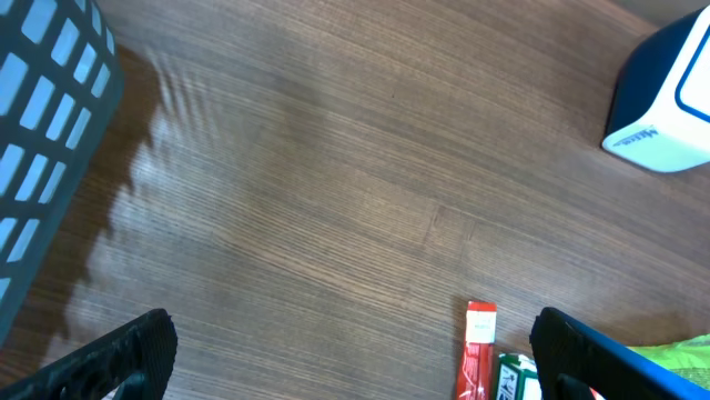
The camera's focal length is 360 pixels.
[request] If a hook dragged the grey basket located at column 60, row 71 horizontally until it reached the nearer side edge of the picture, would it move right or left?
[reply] left
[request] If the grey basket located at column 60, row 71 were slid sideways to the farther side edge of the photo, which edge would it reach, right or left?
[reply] right
